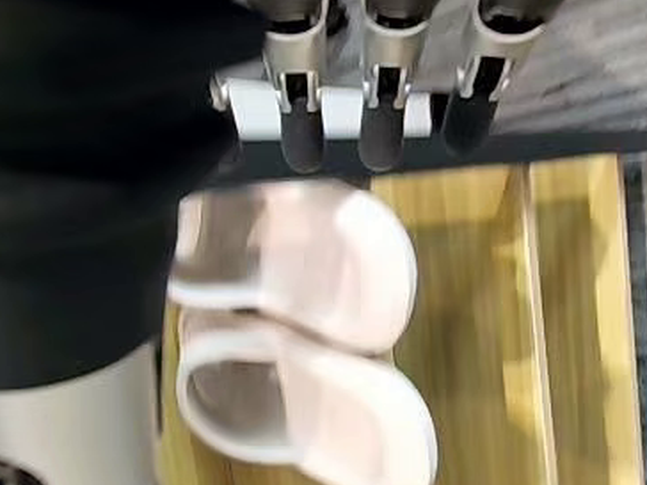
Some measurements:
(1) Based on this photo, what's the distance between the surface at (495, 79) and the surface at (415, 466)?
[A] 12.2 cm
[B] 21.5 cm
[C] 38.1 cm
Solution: [B]
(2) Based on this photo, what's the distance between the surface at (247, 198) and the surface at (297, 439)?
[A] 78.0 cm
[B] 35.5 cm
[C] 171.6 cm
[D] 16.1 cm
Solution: [D]
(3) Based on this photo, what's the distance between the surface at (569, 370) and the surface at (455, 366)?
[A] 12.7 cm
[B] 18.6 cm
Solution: [B]
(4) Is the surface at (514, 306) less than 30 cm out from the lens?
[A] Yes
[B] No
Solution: [B]
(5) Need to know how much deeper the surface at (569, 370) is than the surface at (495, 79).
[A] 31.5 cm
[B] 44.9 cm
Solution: [B]
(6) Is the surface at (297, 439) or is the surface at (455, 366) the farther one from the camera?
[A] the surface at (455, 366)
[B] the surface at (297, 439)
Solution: [A]
